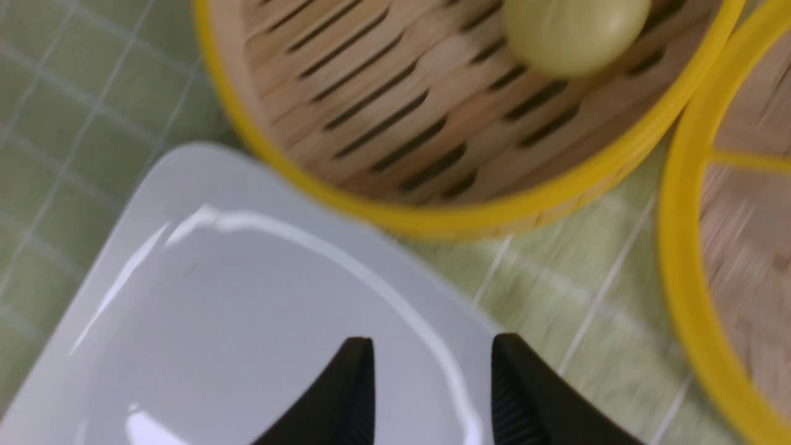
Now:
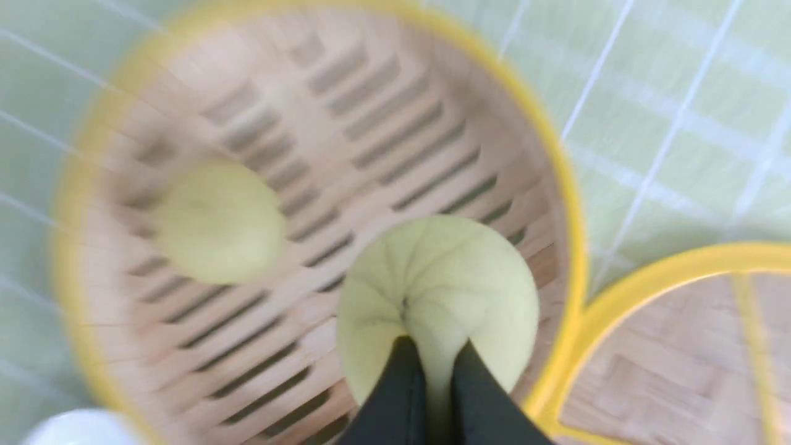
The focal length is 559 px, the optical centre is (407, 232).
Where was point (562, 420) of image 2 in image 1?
[715, 147]
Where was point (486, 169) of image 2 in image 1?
out of view
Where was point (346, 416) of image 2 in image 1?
[467, 140]
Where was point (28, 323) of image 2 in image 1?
[156, 88]
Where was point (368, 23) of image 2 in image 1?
out of view
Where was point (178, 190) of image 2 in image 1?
out of view
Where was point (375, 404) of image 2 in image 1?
on the gripper
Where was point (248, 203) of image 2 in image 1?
out of view
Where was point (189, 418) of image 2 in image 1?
[308, 145]
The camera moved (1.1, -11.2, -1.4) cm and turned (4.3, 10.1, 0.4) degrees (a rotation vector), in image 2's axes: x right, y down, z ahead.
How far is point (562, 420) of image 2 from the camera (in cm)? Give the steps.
In image 1: (715, 147)
Lens distortion: small
Without the rotation = (715, 147) rotated by (-4.3, -10.1, -0.4) degrees = (594, 193)
Shift in y = 193 − 420 = -227 px
Pixels from centre = 193 − 232 = -39 px
Depth = (focal length × move down − pixels from centre × move ahead) / shift = (559 × (-11.2) − (-39) × (-1.4)) / (-227) = (-6260.8 − 54.6) / (-227) = -6315.4 / (-227) = 27.8 cm
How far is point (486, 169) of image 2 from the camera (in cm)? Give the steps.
In image 1: out of view, so can't triangulate
Depth by eye ≈ 27.1 cm
